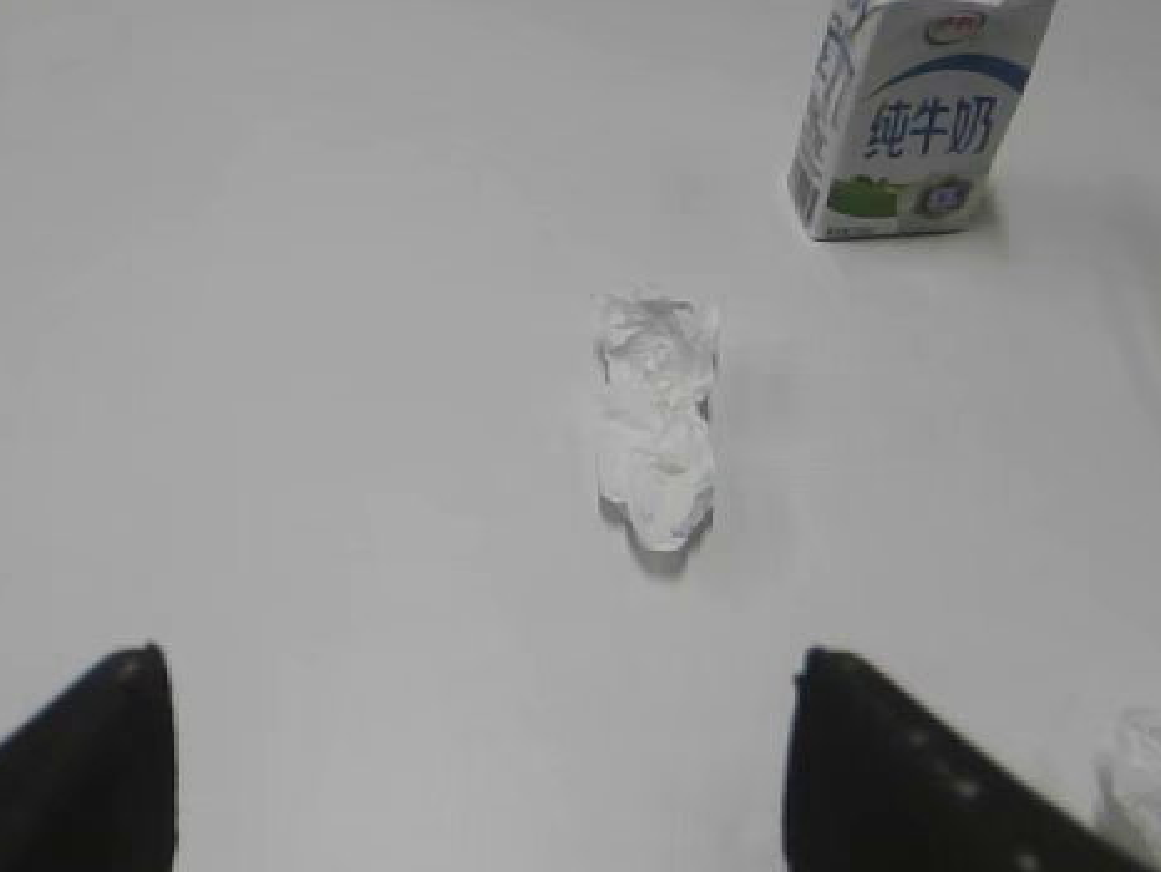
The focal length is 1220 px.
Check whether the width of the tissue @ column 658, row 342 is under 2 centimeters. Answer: No.
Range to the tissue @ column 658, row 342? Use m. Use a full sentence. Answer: The depth of the tissue @ column 658, row 342 is 0.42 meters.
